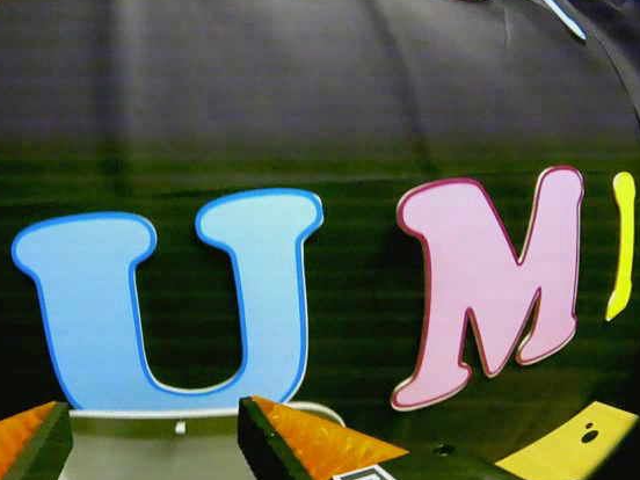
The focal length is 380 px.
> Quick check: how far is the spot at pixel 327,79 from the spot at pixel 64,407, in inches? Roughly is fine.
Estimated: 16 in.
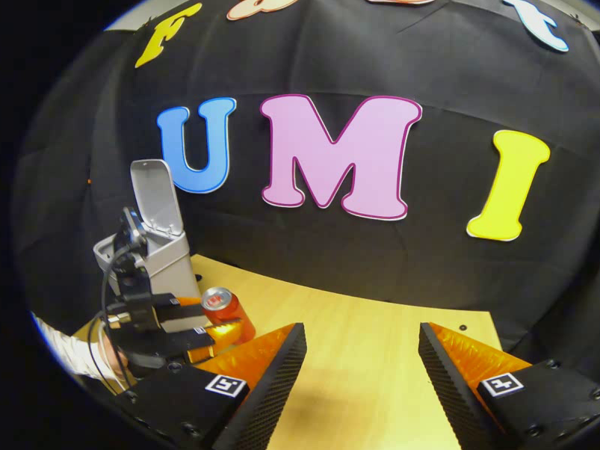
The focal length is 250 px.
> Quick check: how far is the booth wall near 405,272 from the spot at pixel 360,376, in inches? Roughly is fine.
Estimated: 13 in.
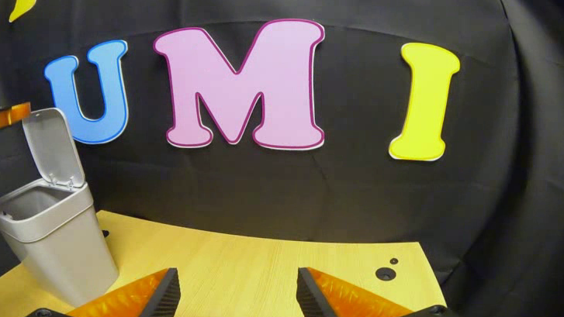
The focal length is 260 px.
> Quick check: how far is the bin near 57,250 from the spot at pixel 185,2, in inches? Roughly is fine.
Estimated: 25 in.
